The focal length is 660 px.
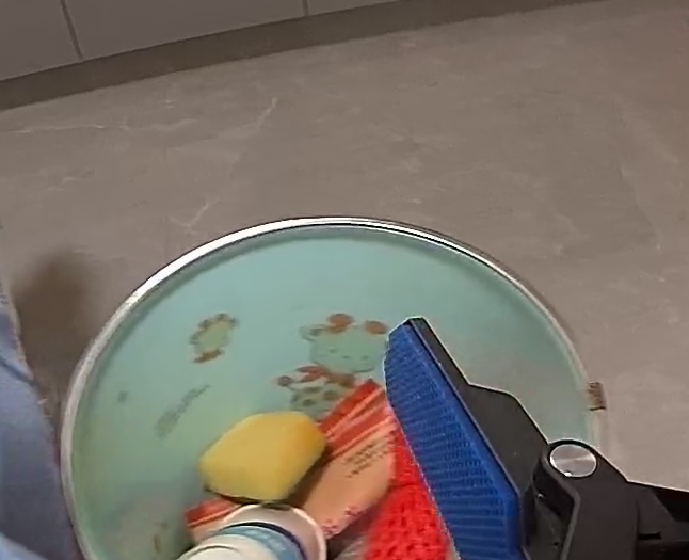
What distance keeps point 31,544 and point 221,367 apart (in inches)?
7.41

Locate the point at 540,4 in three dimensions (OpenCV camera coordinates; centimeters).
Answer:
(42.9, -53.6, 123.8)

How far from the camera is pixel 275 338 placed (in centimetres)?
37.0

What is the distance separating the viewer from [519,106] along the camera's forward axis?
3.422 feet

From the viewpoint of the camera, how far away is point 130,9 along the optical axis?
1.033 meters

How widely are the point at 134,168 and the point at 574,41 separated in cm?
85.2

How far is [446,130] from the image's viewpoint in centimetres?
101.6

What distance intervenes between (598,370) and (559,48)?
27.17 inches

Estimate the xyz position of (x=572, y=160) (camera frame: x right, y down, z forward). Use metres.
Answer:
(0.353, -0.165, 0.954)

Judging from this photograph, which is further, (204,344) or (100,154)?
(100,154)

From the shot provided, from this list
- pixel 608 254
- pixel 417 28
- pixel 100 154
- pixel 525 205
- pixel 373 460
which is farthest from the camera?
pixel 417 28

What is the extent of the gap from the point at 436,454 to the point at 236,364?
27.8cm

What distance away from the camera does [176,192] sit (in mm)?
961

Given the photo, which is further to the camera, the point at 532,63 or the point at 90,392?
the point at 532,63

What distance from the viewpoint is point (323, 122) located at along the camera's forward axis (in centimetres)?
104.9

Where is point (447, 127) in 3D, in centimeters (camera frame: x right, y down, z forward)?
(16.9, -23.5, 102.4)

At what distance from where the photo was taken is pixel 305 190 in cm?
94.7

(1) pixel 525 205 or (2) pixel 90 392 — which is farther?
(1) pixel 525 205

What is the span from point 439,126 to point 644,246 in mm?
382

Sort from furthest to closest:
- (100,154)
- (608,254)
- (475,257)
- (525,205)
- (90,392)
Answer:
1. (100,154)
2. (525,205)
3. (608,254)
4. (475,257)
5. (90,392)

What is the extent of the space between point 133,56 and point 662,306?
3.198 feet

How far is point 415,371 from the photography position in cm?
11.3

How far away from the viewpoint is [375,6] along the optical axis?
115.0 centimetres
